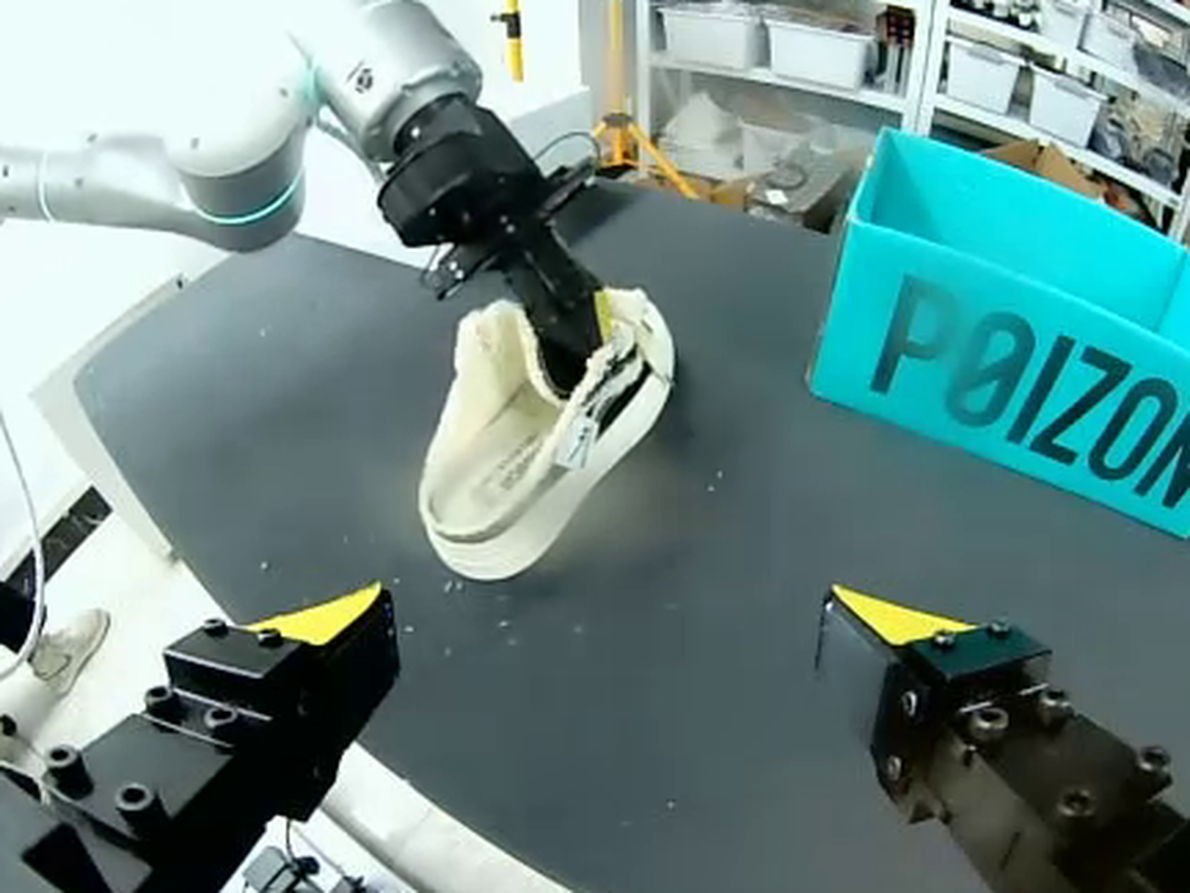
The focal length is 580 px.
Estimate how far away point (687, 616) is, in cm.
31.6
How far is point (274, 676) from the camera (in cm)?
6.3
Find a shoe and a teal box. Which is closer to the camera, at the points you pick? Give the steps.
Shoe: at (497, 417), depth ≈ 38.4 cm
Teal box: at (1012, 321), depth ≈ 31.9 cm
Compare the depths: 31.9 < 38.4
Closer: teal box
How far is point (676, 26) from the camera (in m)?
2.12
